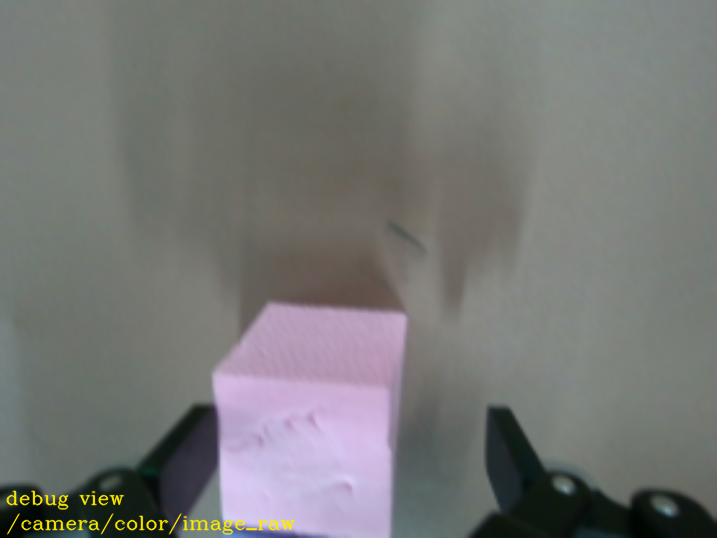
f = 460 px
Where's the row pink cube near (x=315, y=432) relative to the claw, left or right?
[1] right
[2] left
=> 2
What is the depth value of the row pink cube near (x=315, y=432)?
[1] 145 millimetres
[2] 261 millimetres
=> 1
